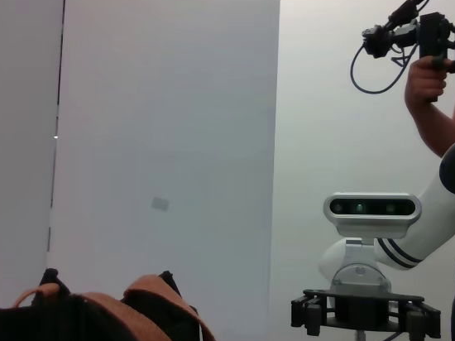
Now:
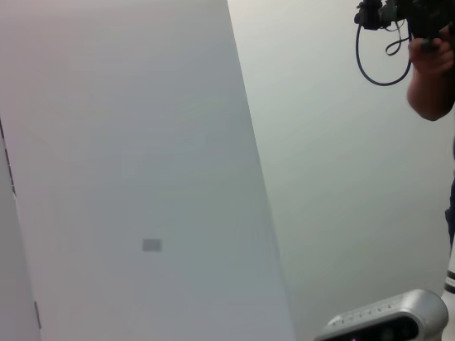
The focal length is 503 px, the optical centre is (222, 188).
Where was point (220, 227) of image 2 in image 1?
[223, 203]
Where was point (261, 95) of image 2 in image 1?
[311, 114]
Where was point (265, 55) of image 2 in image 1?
[324, 78]
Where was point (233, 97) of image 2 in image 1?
[263, 92]
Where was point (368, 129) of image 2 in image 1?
[407, 170]
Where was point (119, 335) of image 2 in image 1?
[113, 275]
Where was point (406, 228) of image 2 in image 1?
[422, 274]
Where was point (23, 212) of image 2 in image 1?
[60, 149]
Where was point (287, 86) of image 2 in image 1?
[337, 111]
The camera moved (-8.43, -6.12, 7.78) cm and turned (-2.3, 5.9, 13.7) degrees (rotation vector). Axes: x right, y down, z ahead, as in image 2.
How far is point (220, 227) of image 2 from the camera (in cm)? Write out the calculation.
Same point in image 1: (223, 203)
Lens distortion: small
Without the rotation = (223, 203) rotated by (2.3, -5.9, -13.7) degrees = (173, 189)
Parallax in x = 173 − 220 = -47 px
Pixels from centre = 173 − 222 = -49 px
Depth = (focal length × move right − pixels from centre × move ahead) / parallax = (503 × (-8.43) − (-49) × 7.78) / (-47) = (-4240.29 − (-381.22)) / (-47) = -3859.07 / (-47) = 82.1 cm
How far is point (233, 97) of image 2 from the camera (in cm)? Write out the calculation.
Same point in image 1: (263, 92)
Lens distortion: small
Without the rotation = (263, 92) rotated by (2.3, -5.9, -13.7) degrees = (185, 70)
Parallax in x = 185 − 233 = -48 px
Pixels from centre = 185 − 222 = -37 px
Depth = (focal length × move right − pixels from centre × move ahead) / parallax = (503 × (-8.43) − (-37) × 7.78) / (-48) = (-4240.29 − (-287.86)) / (-48) = -3952.43 / (-48) = 82.3 cm
